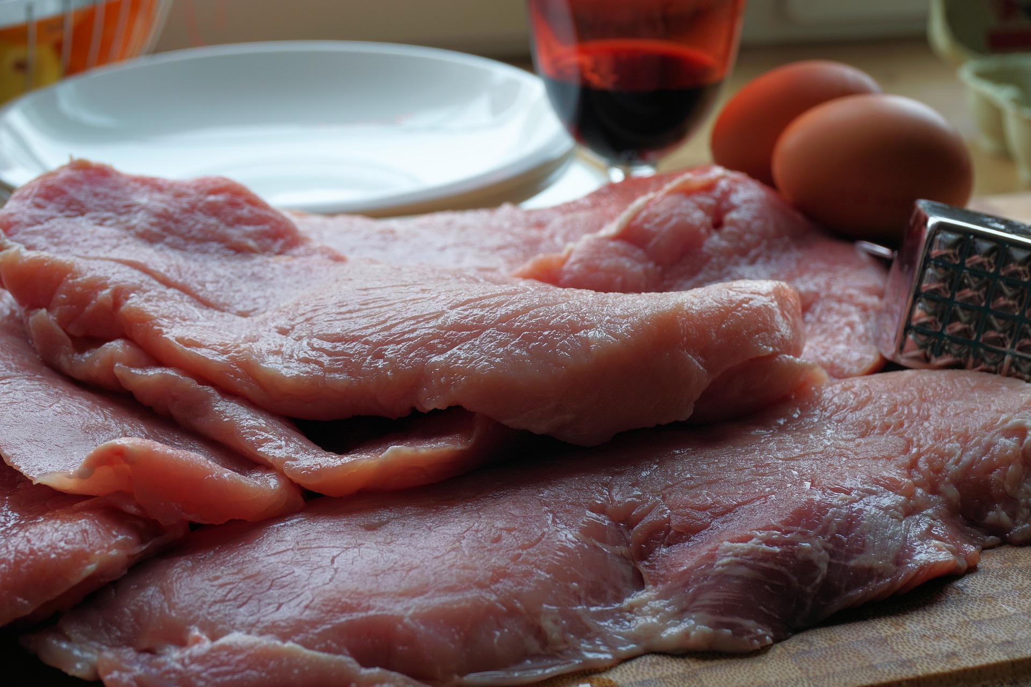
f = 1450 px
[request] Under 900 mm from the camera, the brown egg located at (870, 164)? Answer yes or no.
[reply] yes
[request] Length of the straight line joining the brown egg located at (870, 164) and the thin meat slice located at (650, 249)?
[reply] 70 mm
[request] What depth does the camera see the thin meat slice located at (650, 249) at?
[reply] 367 mm
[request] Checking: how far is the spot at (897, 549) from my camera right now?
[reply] 301 mm
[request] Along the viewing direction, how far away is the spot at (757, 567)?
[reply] 294 mm
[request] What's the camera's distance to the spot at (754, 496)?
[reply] 305 mm
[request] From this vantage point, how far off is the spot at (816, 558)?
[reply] 296 mm
